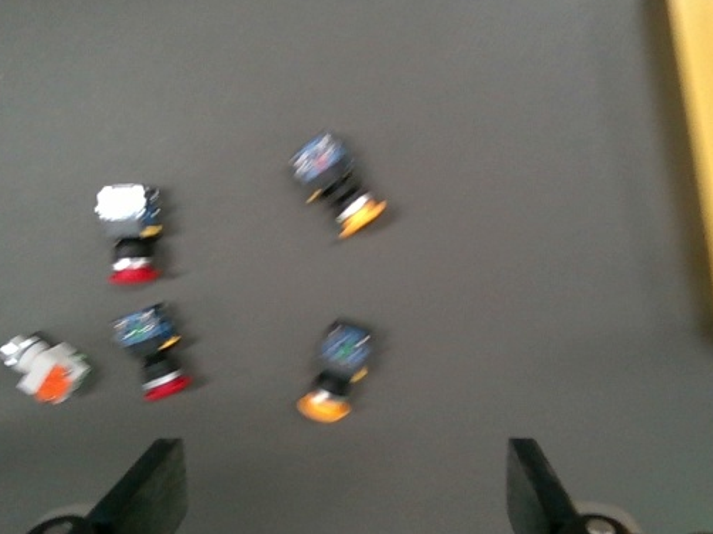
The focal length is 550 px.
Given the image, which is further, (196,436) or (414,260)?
(196,436)

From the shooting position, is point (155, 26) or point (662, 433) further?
point (662, 433)

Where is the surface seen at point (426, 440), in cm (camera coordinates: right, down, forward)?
(6.3, 15.5, 48.9)

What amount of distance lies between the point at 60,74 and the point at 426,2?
304 millimetres

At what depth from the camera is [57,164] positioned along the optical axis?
18.38 inches

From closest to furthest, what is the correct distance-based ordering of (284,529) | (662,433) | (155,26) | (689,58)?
1. (689,58)
2. (155,26)
3. (662,433)
4. (284,529)

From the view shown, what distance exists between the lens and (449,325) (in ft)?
1.543

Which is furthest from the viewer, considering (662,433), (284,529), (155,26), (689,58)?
(284,529)

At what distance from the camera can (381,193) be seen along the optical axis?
0.455m

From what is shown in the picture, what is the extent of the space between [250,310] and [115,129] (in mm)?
187

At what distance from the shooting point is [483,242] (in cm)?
45.6

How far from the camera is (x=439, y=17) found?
1.403 feet

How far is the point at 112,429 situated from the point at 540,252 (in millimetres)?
412

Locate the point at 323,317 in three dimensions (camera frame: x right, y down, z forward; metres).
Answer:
(-0.028, 0.043, 0.476)

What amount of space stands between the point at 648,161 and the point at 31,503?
63.0cm

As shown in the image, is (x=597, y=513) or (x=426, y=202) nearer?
(x=426, y=202)

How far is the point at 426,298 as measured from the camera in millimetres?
467

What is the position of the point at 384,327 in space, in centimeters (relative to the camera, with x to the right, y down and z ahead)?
(2.4, 5.2, 47.4)

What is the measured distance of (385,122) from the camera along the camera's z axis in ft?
1.458

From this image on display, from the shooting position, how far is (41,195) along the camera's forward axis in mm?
472

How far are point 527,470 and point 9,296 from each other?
0.500 meters

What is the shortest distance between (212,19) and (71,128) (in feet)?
0.489

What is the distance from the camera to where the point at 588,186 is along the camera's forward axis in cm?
44.2
